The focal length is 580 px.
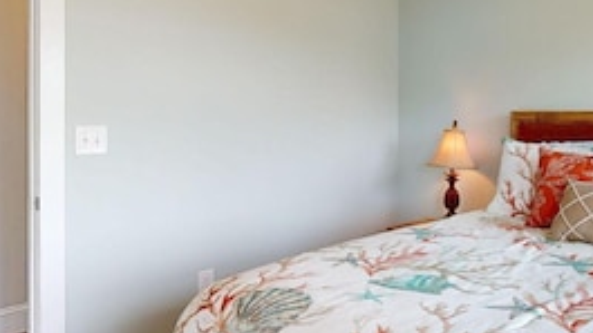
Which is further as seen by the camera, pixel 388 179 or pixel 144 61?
pixel 388 179

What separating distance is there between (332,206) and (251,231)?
599 millimetres

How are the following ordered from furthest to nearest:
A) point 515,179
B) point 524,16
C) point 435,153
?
1. point 435,153
2. point 524,16
3. point 515,179

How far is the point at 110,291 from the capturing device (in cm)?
283

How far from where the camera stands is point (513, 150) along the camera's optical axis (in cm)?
267

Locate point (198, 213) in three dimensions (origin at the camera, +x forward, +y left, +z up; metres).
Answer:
(3.06, 0.45, -0.22)

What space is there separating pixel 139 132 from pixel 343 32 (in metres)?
1.42

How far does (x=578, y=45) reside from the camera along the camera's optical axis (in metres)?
2.83

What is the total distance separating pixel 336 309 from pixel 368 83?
8.16 feet

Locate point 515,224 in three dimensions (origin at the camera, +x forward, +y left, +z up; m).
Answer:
(2.39, -0.95, -0.25)

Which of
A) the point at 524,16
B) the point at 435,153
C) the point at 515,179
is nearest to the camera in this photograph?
the point at 515,179

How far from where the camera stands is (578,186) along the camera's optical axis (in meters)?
2.08

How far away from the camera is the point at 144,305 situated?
9.64 ft

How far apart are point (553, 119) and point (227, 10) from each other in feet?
6.02

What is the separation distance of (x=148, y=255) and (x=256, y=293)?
53.9 inches

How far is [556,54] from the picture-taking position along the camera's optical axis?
9.65 ft

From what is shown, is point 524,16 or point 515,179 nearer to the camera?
point 515,179

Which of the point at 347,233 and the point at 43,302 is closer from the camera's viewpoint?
the point at 43,302

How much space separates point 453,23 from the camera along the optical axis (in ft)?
11.4

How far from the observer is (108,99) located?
8.94 ft

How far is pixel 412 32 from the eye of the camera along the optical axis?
12.3 feet

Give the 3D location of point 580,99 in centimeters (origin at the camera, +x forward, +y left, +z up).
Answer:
(283, -152, 35)

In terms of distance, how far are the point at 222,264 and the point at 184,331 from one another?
4.62ft
